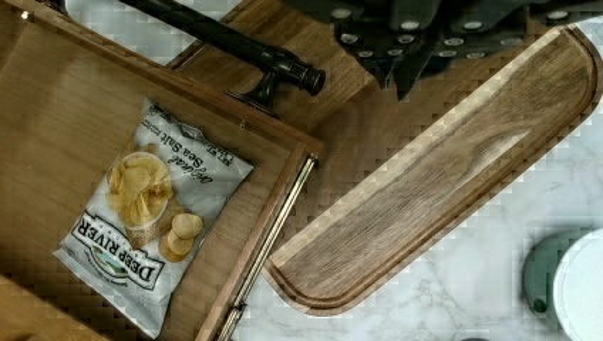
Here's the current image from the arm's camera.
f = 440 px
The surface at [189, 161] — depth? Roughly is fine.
Approximately 15 inches.
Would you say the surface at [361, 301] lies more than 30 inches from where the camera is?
No.
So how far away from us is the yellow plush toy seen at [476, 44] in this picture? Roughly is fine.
Not in view.
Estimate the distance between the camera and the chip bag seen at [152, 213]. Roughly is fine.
Approximately 15 inches.
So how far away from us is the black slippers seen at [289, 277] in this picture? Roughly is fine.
No black slippers in this image.
